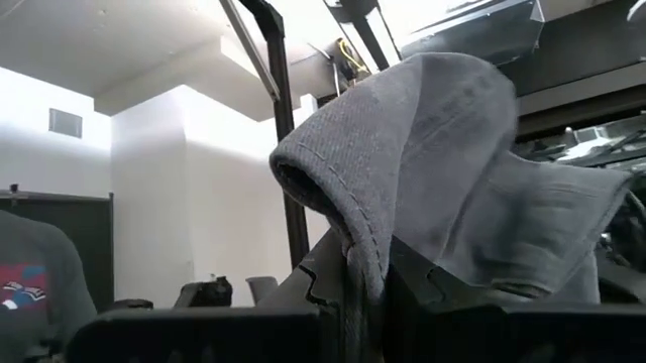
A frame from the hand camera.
<question>I need to know which is nearer the camera, pixel column 70, row 127 or pixel column 90, row 247.
[A] pixel column 70, row 127
[B] pixel column 90, row 247</question>
<answer>B</answer>
<question>Distance from pixel column 70, row 127 to the cap @ column 355, row 264?
[A] 3.89 m
[B] 1.97 m</question>
<answer>A</answer>
<question>Pixel column 73, row 165 and the cap @ column 355, row 264: which one is nearer to the camera?
[A] pixel column 73, row 165
[B] the cap @ column 355, row 264</question>
<answer>B</answer>
<question>What's the distance from my viewpoint to pixel column 174, row 87?
[A] 3.21 m
[B] 14.34 m
[C] 5.28 m
[D] 8.70 m</question>
<answer>A</answer>
<question>Which one is less deep in the scene, pixel column 125, row 192 or pixel column 87, row 316?
[A] pixel column 125, row 192
[B] pixel column 87, row 316</question>
<answer>B</answer>
